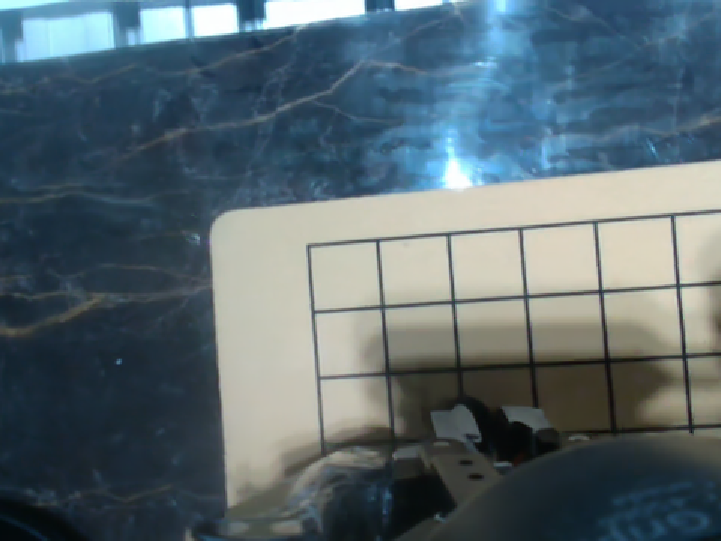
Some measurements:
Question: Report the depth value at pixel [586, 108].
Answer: about 0.222 m

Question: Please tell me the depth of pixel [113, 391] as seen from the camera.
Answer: about 0.237 m

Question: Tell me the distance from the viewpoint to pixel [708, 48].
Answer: about 0.218 m

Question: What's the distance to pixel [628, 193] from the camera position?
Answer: about 0.219 m

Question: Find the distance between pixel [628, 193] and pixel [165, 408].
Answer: about 0.170 m

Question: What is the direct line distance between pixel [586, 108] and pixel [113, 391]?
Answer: about 0.186 m

